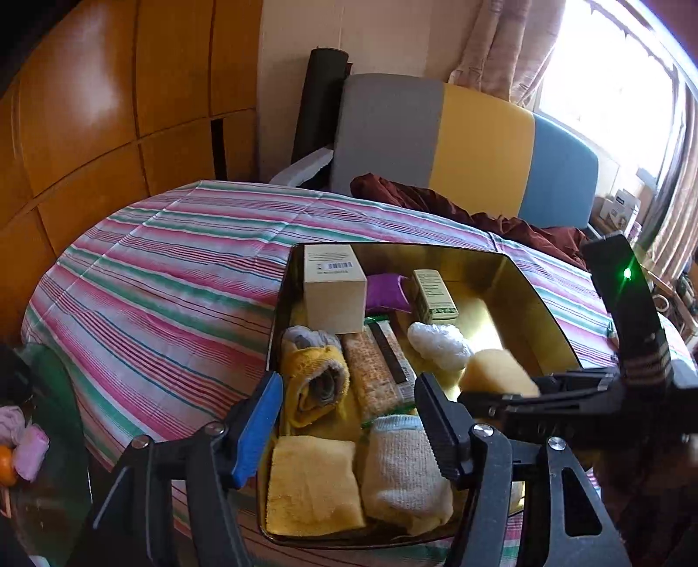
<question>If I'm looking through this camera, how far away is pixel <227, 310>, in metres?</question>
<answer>~0.273 metres</answer>
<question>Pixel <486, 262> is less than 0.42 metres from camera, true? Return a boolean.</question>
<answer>True</answer>
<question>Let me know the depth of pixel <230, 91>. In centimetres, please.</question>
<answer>~78.9 centimetres</answer>
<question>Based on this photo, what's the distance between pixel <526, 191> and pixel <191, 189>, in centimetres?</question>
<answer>~110.6 centimetres</answer>
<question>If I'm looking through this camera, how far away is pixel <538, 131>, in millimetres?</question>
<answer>~659 millimetres</answer>
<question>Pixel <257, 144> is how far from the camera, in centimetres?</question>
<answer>~115.2 centimetres</answer>
